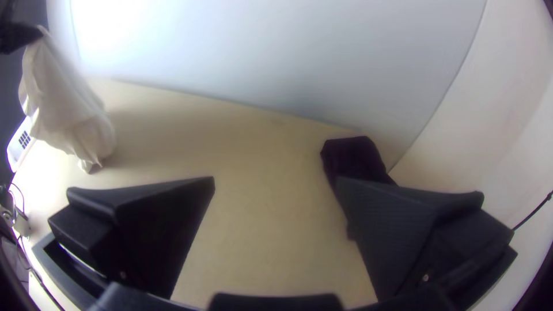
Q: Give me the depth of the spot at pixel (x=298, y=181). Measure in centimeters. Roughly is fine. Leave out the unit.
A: 44
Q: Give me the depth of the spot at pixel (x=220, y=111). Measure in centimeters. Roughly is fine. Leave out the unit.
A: 56
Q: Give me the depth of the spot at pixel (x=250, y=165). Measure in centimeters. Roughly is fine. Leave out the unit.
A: 45
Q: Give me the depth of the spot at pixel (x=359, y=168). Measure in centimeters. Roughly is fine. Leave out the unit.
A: 43
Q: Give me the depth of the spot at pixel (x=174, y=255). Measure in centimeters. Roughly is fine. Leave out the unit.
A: 6
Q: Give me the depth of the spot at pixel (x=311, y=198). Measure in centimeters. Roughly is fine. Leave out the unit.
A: 41
